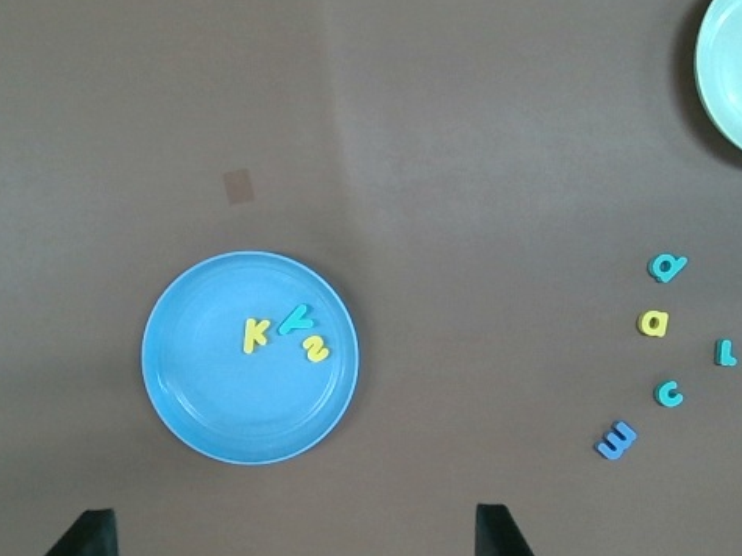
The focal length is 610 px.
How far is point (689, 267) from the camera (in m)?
0.584
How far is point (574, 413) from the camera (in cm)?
59.1
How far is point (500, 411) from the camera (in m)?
0.588
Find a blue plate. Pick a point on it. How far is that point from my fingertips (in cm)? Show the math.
Where the fingertips would meet: pixel (299, 518), depth ≈ 16.4 cm
Blue plate: pixel (261, 406), depth ≈ 57.5 cm
Forward = object depth - fingertip depth = 57.5 - 16.4 = 41.1 cm
Right of the fingertips ≈ -6.2 cm
Down from the fingertips ≈ 4.9 cm
Distance = √(forward² + right² + down²) = √(41.1² + (-6.2)² + 4.9²) = 41.9 cm
